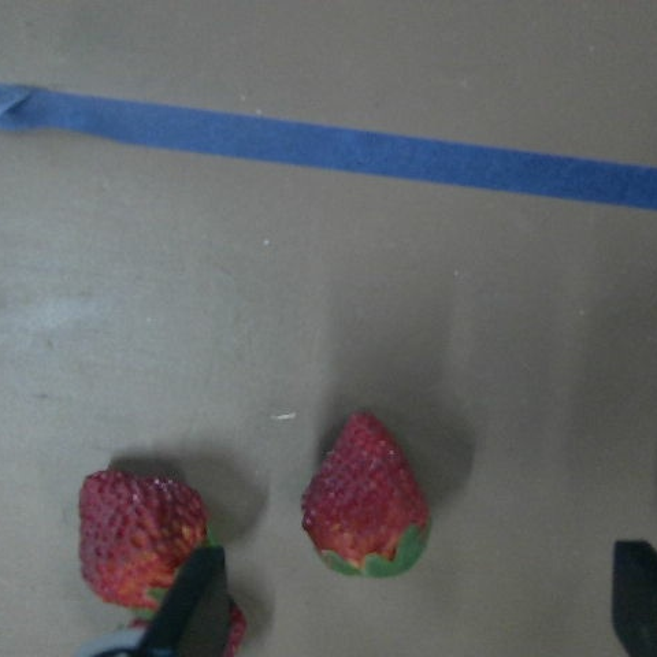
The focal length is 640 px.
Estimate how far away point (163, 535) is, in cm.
15.1
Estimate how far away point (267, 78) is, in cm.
14.9
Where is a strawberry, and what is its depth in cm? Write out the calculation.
Location: (363, 505)
Edges: (330, 453), (403, 570)
Apparent span = √((403 − 330)² + (570 − 453)²) = 138 px
Real span ≈ 3.3 cm
Distance = focal length × real span ÷ apparent span = 640 × 3.3 ÷ 138 = 15.3 cm
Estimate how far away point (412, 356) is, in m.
0.166
